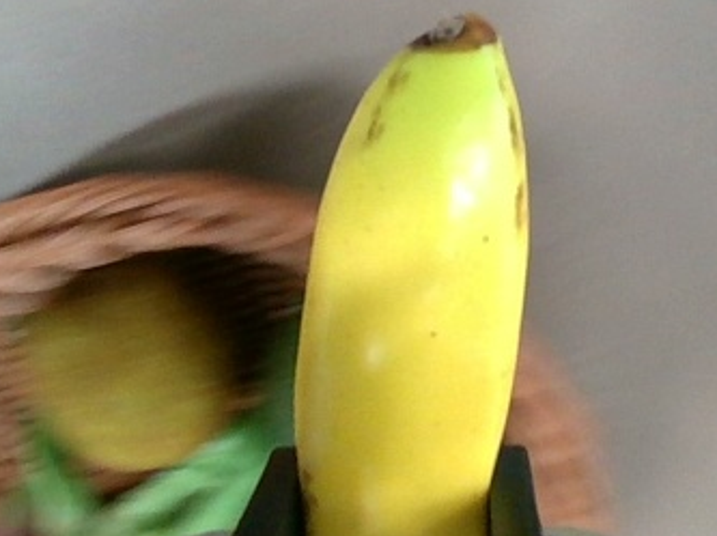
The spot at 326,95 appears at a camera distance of 0.271m.
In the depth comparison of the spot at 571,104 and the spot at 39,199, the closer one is the spot at 39,199.
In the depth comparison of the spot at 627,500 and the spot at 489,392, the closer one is the spot at 489,392.
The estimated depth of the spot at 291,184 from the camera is 0.284m.
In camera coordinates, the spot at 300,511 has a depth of 0.151m.
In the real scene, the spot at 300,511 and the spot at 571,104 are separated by 0.168m, point to point.
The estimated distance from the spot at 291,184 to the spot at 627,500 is 0.181m.
